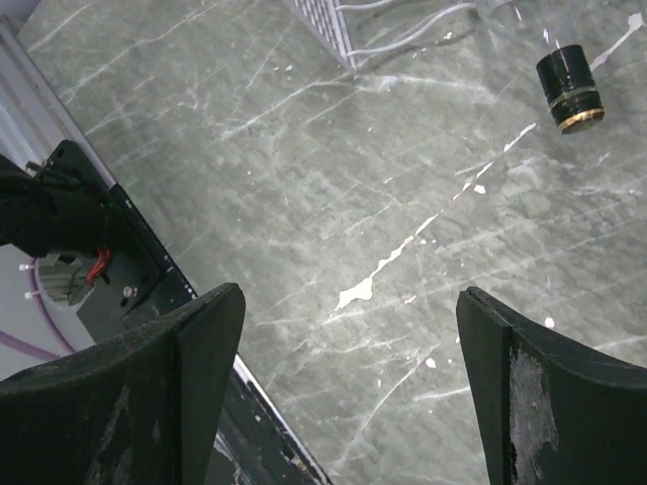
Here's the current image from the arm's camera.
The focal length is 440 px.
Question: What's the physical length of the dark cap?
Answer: around 5.2 centimeters

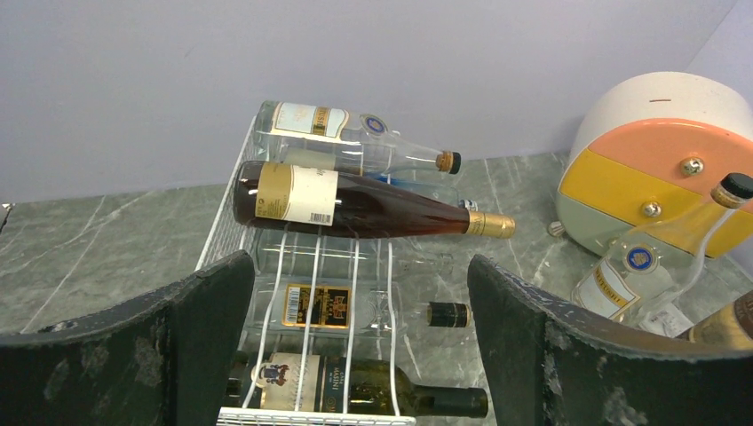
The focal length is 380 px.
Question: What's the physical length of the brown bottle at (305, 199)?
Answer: around 32.1 centimeters

